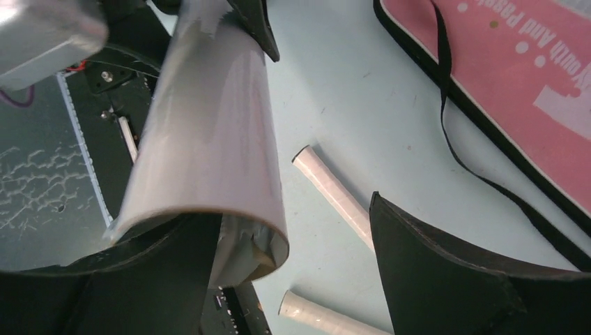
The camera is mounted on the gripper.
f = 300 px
Looking at a see-through print of this image from behind, is the black strap at column 563, row 244 to the left or right of the white tube at column 306, row 160? Answer in JSON.
=> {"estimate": "left"}
Tapping the black strap at column 563, row 244 on its left side as the camera sees it: will that move the black strap at column 563, row 244 away from the white tube at column 306, row 160? Answer in JSON.
=> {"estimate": "yes"}
